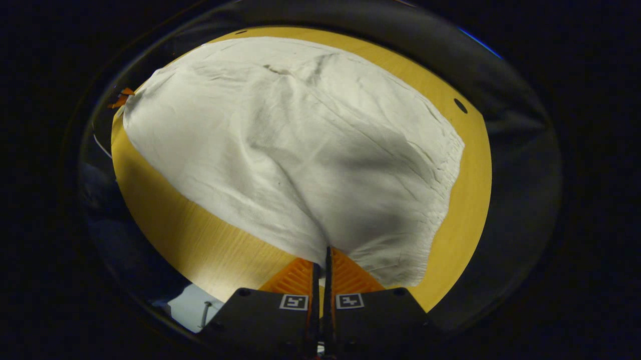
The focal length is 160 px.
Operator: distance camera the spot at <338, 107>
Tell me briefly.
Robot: About 17.2 cm.
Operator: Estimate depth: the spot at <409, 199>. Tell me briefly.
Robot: About 17.4 cm from the camera.
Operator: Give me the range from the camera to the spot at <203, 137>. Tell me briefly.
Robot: Looks like 14.5 cm.
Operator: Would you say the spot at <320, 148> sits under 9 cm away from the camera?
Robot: No.
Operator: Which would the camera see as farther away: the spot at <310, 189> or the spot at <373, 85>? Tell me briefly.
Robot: The farther one is the spot at <373, 85>.
